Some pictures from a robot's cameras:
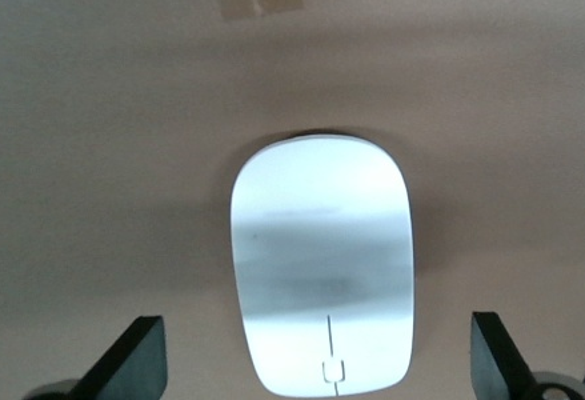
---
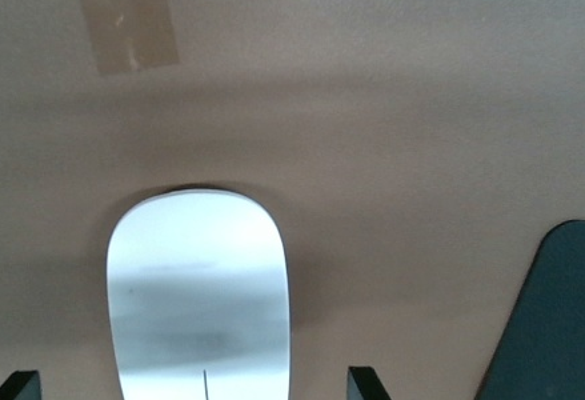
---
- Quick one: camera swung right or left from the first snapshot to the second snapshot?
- Right.
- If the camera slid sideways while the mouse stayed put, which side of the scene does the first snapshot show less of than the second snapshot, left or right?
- Right.
